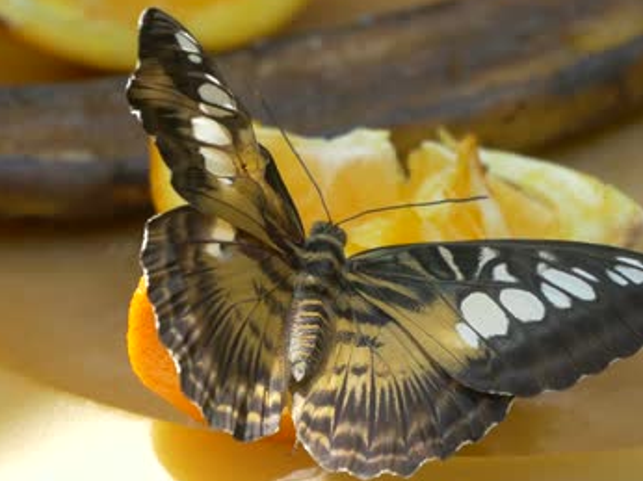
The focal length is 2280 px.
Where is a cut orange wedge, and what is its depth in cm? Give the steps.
Position in the image: (391, 182)
Endpoints: (138, 286), (617, 190)
Span in the image = sqrt((617 - 138)^2 + (286 - 190)^2) = 489 px
Physical span: about 7.6 cm
Distance from the camera = focal length * physical span / span in the image = 2280 * 7.6 / 489 = 35.4 cm
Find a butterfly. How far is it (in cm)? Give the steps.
Position in the image: (367, 309)
Endpoints: (149, 220), (601, 370)
Span in the image = sqrt((601 - 149)^2 + (370 - 220)^2) = 476 px
Physical span: about 6.3 cm
Distance from the camera = focal length * physical span / span in the image = 2280 * 6.3 / 476 = 30.2 cm
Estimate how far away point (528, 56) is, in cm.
41.1
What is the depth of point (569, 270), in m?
0.302
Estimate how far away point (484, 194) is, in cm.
35.0
